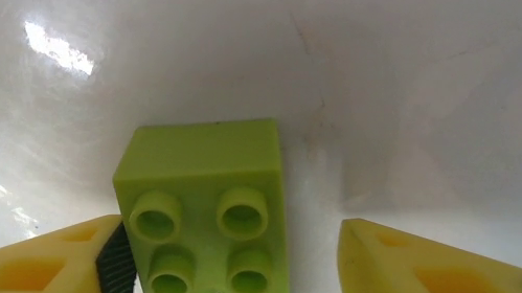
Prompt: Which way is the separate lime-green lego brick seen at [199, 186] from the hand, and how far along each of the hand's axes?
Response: left 0.7 centimeters; up 2.2 centimeters; back 1.0 centimeters

